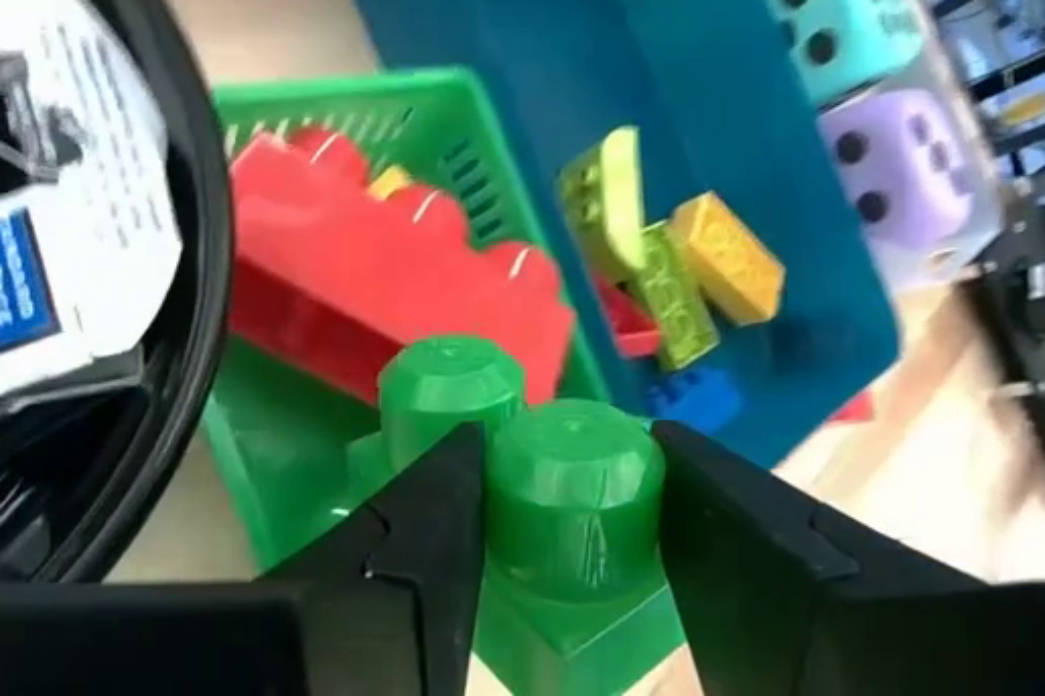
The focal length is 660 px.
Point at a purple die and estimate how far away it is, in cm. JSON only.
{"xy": [887, 134], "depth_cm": 33.3}
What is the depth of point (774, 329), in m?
0.35
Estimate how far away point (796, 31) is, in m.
0.35
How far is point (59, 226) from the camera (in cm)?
9.1
